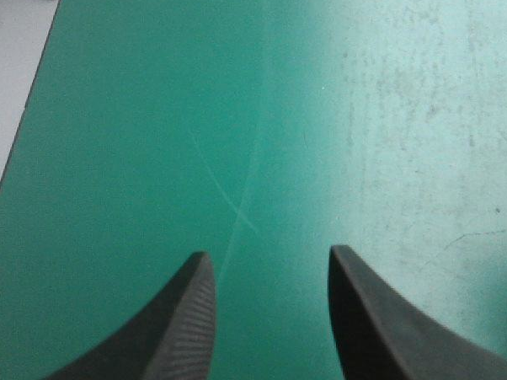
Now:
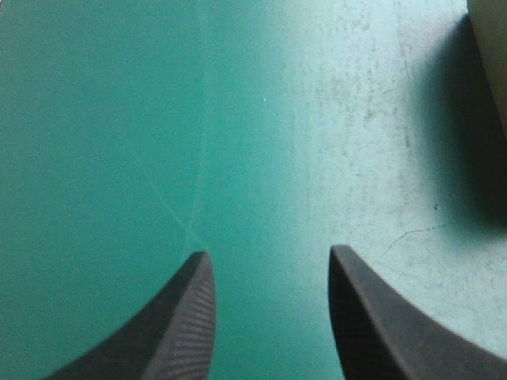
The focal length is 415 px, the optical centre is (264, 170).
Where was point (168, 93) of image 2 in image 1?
[227, 76]
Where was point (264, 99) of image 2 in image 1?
[322, 87]
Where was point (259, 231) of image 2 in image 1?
[311, 220]
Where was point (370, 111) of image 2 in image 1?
[433, 107]
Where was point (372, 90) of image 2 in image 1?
[437, 85]
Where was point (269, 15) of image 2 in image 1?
[332, 3]
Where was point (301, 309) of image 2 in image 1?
hidden
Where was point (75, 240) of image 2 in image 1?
[130, 213]
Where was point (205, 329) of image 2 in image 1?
on the gripper
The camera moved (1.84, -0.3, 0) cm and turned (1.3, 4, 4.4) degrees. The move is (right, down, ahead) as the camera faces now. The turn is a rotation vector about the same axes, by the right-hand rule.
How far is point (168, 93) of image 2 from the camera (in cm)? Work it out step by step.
In image 1: (227, 76)
Lens distortion: small
With the camera's turn undone = (227, 76) rotated by (-1.3, -4, -4.4) degrees = (191, 89)
Disparity in x = 191 - 168 = 23 px
Pixels from centre = 191 - 264 = -73 px
Depth = (focal length · move right - pixels from centre · move ahead) / disparity = (415 · 1.84 - (-73) · 0) / 23 = (763.6 - 0) / 23 = 763.6 / 23 = 33.2 cm
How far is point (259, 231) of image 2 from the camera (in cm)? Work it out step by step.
In image 1: (311, 220)
Lens distortion: small
With the camera's turn undone = (311, 220) rotated by (-1.3, -4, -4.4) degrees = (286, 227)
Disparity in x = 286 - 259 = 27 px
Pixels from centre = 286 - 264 = 22 px
Depth = (focal length · move right - pixels from centre · move ahead) / disparity = (415 · 1.84 - 22 · 0) / 27 = (763.6 - 0) / 27 = 763.6 / 27 = 28.3 cm
